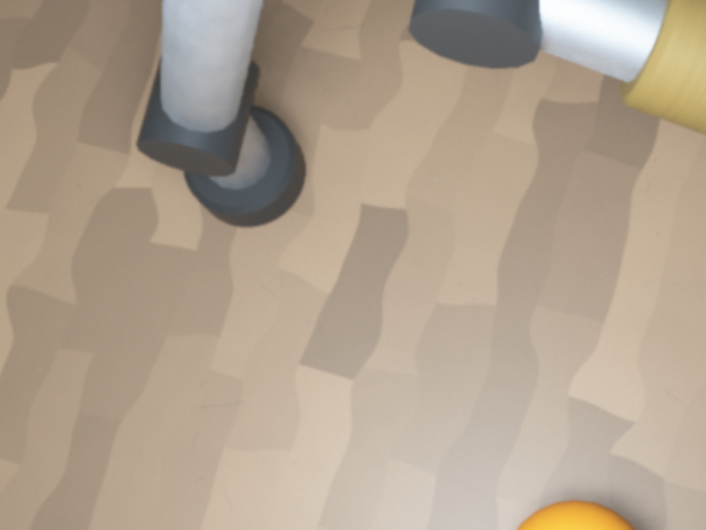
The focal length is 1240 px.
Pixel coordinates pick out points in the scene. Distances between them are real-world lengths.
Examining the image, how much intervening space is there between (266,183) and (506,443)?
21.0 cm

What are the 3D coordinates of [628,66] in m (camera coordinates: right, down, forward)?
(0.111, -0.080, 0.492)

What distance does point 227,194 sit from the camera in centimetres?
75.1

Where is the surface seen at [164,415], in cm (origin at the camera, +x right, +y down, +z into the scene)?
(-11.3, 9.0, 76.0)

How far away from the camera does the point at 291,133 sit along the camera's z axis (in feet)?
2.49

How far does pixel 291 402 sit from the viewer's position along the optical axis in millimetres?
748

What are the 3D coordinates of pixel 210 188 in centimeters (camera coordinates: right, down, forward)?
(-8.5, -4.6, 75.4)

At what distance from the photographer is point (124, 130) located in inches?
31.99

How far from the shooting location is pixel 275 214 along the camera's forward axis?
0.77m

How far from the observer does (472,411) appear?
0.73m

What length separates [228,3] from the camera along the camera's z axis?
482 mm

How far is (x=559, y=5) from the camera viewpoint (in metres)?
0.48

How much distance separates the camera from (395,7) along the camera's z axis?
801 mm
